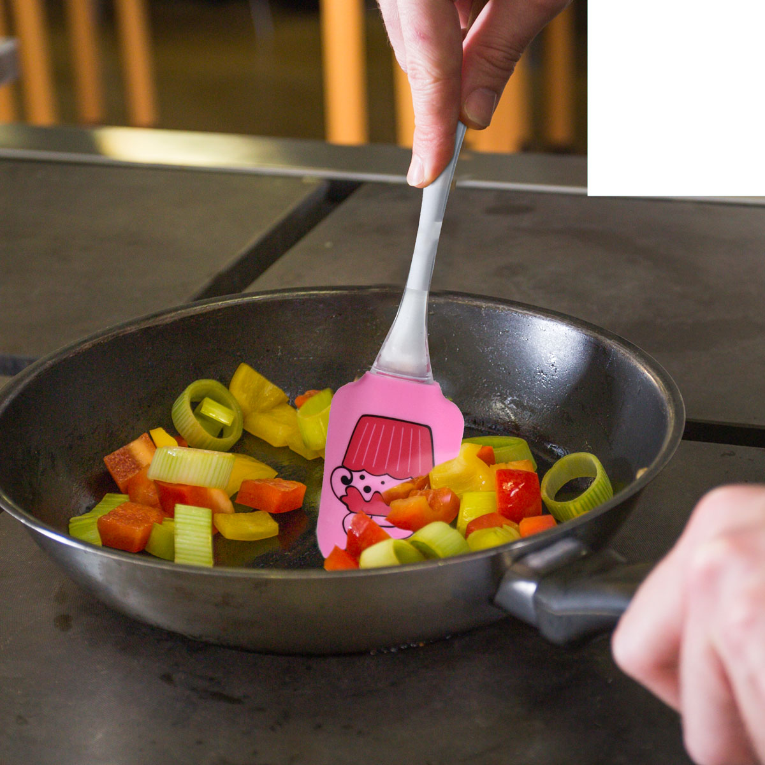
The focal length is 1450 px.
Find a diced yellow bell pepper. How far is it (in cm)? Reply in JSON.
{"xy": [245, 525], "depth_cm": 57.4}
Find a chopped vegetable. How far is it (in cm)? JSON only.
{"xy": [192, 466], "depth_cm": 59.6}
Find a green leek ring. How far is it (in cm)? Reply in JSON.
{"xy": [569, 473], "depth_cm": 59.7}
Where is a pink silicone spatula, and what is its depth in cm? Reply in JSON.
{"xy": [393, 401], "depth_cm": 62.5}
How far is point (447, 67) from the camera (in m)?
0.61
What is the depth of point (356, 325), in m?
0.68
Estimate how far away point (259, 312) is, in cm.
66.8
